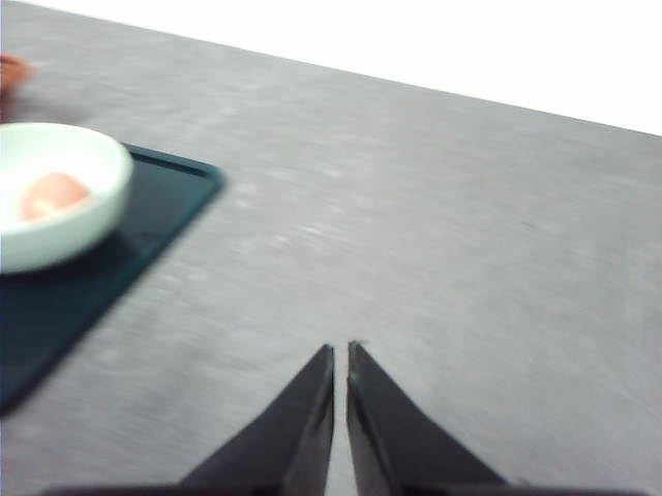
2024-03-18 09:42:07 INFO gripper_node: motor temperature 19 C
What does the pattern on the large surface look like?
It is a mottled grey with lighter, cloudy patches.
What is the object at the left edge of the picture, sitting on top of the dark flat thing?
It is a pale green bowl.
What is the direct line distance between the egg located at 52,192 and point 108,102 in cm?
~24.1 cm.
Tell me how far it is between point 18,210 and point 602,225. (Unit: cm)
~48.6 cm.
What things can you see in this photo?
A bowl with a round item in it, a dark tray, a grey surface, a reddish-brown object and dark gripper fingers.
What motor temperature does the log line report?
19 C
